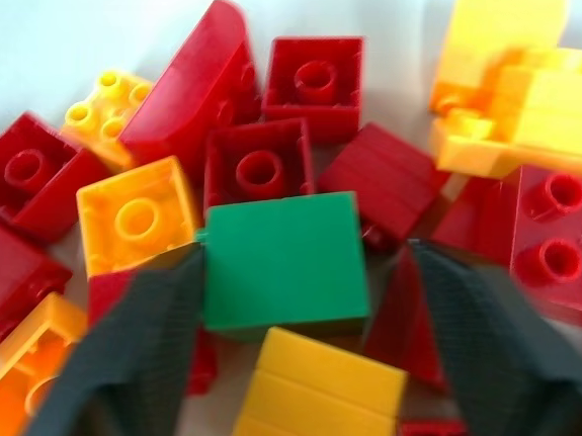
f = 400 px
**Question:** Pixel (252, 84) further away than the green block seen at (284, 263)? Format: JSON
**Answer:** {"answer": true}

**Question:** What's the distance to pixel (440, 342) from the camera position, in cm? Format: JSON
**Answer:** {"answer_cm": 8.4}

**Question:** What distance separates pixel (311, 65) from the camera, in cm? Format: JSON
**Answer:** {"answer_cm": 12.2}

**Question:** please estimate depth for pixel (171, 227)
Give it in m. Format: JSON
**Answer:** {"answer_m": 0.109}

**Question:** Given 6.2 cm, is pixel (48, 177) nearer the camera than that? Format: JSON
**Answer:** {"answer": false}

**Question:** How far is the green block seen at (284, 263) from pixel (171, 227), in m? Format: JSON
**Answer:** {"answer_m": 0.035}

